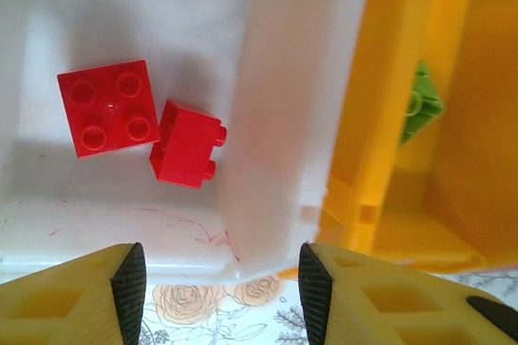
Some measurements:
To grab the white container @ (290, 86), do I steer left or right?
right
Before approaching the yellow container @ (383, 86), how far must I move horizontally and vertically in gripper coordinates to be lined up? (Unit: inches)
right 2.1 / up 1.2
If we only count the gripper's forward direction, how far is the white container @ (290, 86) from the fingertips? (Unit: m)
0.055
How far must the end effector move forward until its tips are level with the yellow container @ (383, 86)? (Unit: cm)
4.8
